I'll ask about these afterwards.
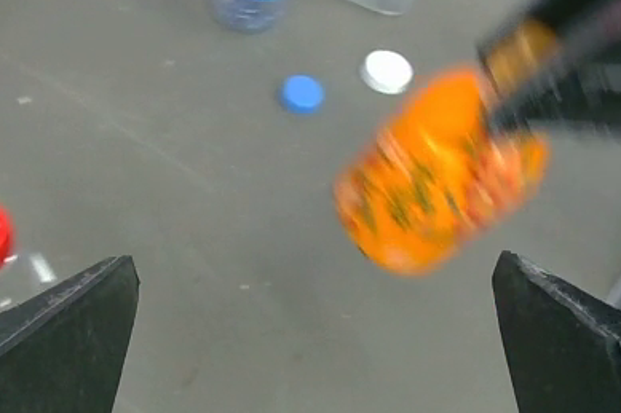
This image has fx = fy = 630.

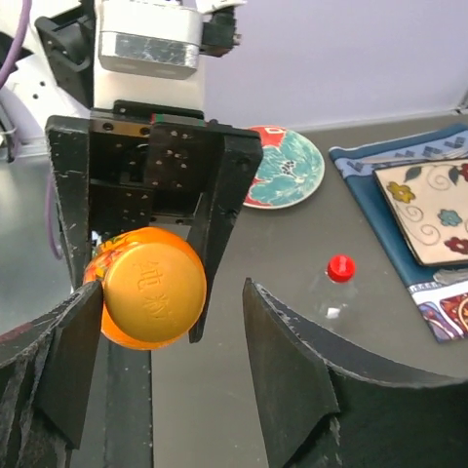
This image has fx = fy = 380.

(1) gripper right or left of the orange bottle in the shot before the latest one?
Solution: Left
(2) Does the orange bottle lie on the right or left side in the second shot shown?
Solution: Left
